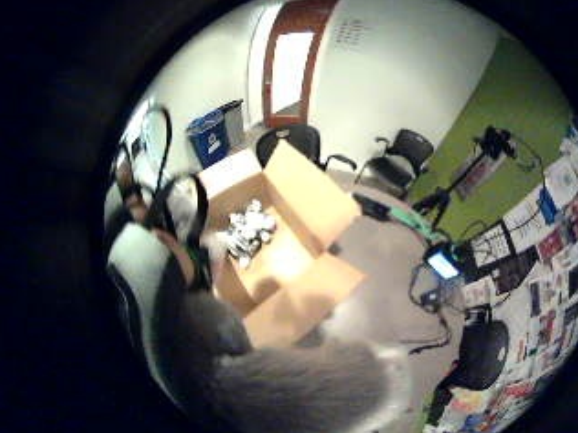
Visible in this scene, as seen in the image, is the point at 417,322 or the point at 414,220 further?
the point at 414,220

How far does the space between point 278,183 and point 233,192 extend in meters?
0.11

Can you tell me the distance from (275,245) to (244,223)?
9.5 centimetres

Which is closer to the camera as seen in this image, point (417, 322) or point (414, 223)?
point (417, 322)

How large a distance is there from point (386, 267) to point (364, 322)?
0.18 m

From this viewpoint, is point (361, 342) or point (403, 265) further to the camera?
point (403, 265)

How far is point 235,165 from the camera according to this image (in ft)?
1.07

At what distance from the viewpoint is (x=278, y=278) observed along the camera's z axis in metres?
0.35

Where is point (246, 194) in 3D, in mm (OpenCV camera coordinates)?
(-105, -51, 357)

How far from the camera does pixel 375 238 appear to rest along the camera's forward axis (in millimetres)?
422

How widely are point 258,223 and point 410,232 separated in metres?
0.52

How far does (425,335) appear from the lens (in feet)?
0.69

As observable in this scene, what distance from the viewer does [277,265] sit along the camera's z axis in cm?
36.2

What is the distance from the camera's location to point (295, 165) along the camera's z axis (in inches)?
10.02

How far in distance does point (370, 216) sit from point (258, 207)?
362 millimetres

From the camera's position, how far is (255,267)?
36.4 centimetres

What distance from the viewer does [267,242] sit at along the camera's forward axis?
1.286 feet

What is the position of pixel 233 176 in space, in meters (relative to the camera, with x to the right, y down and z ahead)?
(-0.126, -0.084, 0.315)

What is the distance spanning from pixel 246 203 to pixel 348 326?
396mm

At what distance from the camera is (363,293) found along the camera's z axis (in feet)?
1.08

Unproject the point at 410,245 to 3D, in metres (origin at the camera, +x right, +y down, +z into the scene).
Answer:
(0.412, 0.107, 0.391)
